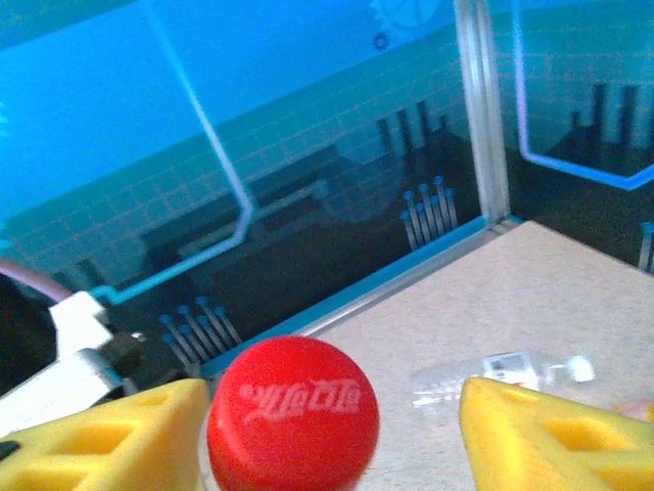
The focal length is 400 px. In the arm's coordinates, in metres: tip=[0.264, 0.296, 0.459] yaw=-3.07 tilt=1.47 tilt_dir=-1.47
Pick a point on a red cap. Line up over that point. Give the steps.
Red cap: at (293, 413)
Where the gripper would land: (334, 398)
Gap right in the picture ≈ -0.005 m
Gap up in the picture ≈ -0.012 m
Picture right, in the arm's axes = (cos(yaw), sin(yaw)) = (cos(-3.07), sin(-3.07)) = (-0.997, -0.072)
Picture up, in the arm's axes = (-sin(yaw), cos(yaw)) = (0.072, -0.997)
Move = gap right × picture right + gap up × picture up = -0.005 × (-0.997, -0.072) + (-0.012) × (0.072, -0.997) = (0.004, 0.012) m
Target = tip + move = (0.264, 0.296) + (0.004, 0.012) = (0.268, 0.308) m
Length of the move = √(0.004² + 0.012²) = 0.013 m
Lined up before the move (within 0.02 m)? 0.013 < 0.02, so yes
